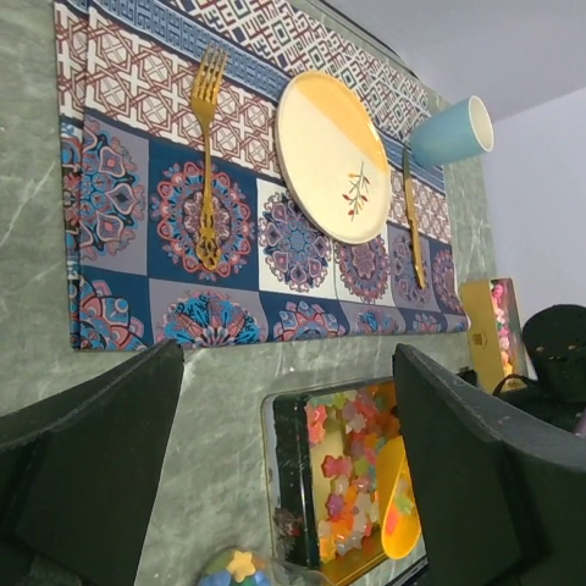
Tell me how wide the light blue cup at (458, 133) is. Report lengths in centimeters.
about 7 centimeters
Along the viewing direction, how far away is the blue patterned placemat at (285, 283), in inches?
about 19 inches
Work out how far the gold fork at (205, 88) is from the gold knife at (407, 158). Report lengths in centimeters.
about 37 centimeters
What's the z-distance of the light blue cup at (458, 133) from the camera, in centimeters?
about 67 centimeters
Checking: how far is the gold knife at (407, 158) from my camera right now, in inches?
about 28 inches
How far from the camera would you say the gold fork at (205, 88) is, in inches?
about 17 inches
